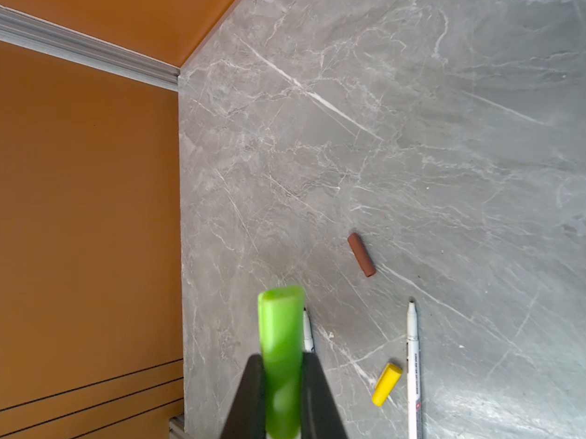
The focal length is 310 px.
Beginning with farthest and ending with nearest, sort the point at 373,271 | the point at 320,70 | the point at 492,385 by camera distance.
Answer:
the point at 320,70, the point at 373,271, the point at 492,385

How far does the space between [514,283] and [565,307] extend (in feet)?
0.095

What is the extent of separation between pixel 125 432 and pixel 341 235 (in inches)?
22.99

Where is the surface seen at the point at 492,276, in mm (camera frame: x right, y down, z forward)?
(150, 39, 244)

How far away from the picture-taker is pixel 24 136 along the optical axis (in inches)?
21.78

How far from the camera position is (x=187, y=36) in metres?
0.651

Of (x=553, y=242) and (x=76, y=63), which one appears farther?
(x=76, y=63)

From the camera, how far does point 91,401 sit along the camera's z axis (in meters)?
0.587

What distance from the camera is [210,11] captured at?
0.591 meters

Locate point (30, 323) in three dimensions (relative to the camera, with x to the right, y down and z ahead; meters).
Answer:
(-0.450, 0.165, 0.540)

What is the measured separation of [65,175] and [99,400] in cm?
40.0

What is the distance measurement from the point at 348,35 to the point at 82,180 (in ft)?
1.853

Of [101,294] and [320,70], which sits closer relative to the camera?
[320,70]

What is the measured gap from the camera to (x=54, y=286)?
0.564 metres

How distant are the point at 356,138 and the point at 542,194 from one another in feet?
0.552

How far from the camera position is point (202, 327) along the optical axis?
22.78 inches

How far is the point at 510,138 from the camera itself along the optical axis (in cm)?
23.4

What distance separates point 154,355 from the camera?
2.191 ft

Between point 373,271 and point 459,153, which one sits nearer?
point 459,153

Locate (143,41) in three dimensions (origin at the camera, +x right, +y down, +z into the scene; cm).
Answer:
(-33.0, -36.8, 64.9)

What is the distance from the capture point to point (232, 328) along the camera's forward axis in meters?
0.507

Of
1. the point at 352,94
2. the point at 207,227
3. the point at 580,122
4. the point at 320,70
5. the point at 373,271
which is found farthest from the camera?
the point at 207,227

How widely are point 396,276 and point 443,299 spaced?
0.145 ft
